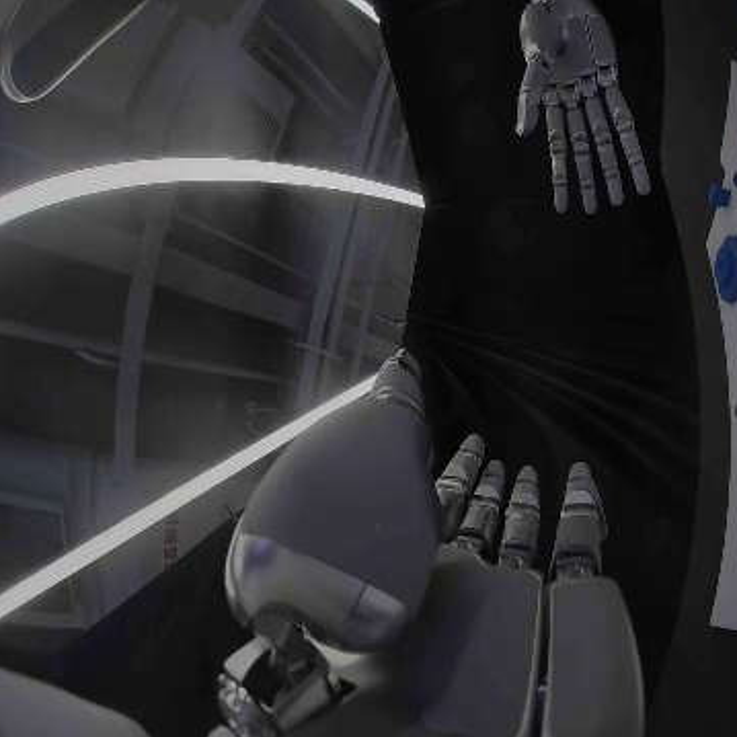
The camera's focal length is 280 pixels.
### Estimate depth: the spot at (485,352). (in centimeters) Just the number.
116

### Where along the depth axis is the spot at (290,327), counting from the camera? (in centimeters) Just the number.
242

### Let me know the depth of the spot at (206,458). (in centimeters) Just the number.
199

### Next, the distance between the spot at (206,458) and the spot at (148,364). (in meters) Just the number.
0.74

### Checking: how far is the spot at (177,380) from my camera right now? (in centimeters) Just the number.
176

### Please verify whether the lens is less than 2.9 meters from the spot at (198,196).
yep

